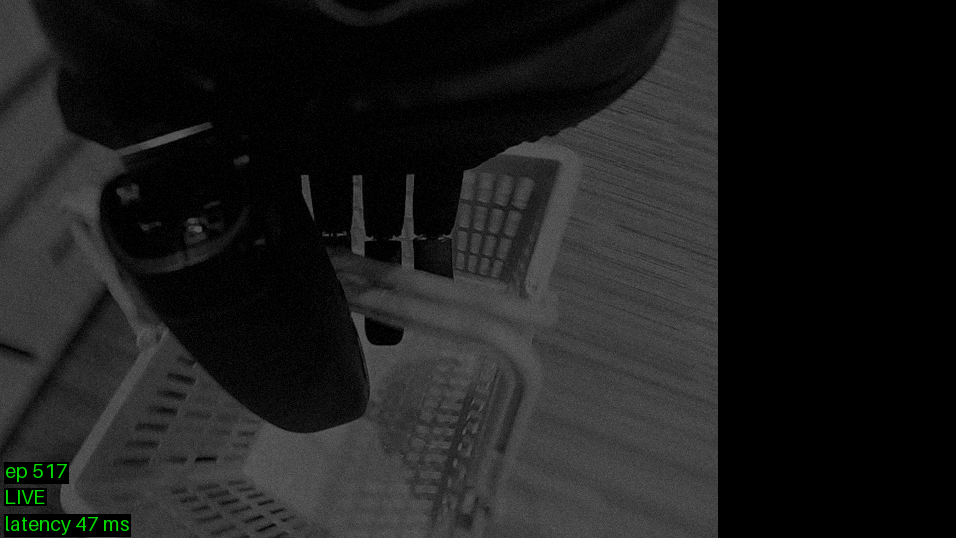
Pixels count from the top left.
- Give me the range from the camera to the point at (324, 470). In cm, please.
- About 40.6 cm from the camera.
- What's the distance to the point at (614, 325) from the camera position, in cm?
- 67.5 cm or so.
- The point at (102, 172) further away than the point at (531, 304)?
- yes
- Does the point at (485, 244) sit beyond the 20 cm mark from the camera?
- yes
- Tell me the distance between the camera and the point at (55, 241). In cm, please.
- That's 46.4 cm.
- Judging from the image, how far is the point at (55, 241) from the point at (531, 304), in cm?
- About 58.8 cm apart.
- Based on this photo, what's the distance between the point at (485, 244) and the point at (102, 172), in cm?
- Looks like 55.2 cm.
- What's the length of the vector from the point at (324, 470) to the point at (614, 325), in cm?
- Close to 62.8 cm.
